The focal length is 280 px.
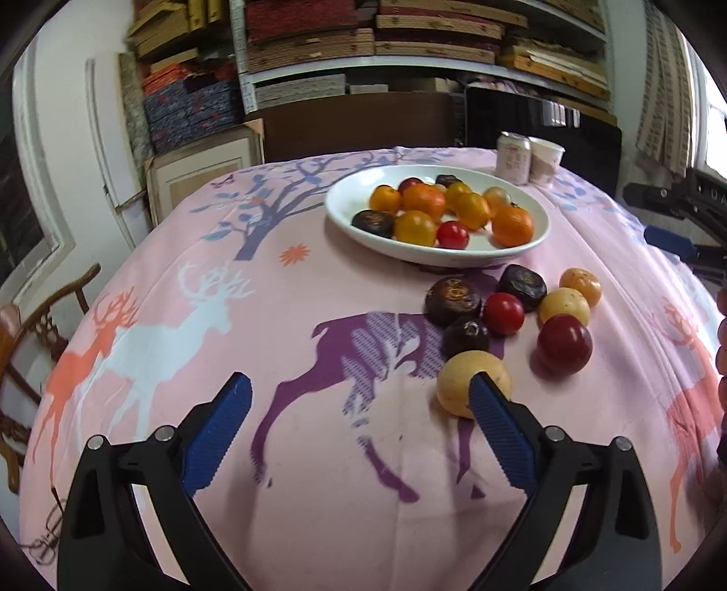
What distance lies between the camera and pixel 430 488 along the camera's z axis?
0.371 feet

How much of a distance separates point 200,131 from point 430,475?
1.50m

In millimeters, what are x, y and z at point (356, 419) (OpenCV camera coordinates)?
(-1, 67, 147)

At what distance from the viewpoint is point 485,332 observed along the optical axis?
15.6 cm

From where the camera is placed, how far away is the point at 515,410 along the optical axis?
0.254 feet

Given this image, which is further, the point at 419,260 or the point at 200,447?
the point at 419,260

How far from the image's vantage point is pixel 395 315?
204 millimetres

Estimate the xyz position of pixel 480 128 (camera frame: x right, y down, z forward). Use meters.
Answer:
(0.497, -0.695, 0.904)

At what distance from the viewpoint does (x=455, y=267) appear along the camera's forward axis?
23.9 centimetres

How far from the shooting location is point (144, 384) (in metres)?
0.16

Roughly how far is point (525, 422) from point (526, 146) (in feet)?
1.57

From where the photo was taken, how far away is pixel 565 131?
0.84 meters

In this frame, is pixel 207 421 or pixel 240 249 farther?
pixel 240 249

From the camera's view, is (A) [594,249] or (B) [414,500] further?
(A) [594,249]

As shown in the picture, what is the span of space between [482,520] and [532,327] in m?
0.14

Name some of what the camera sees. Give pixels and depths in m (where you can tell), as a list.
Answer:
- pale yellow fruit (459, 378): 0.132 m
- white plate (346, 214)
- pink table (318, 364): 0.177 m

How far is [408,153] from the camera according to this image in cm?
53.7

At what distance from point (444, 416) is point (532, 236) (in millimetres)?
198
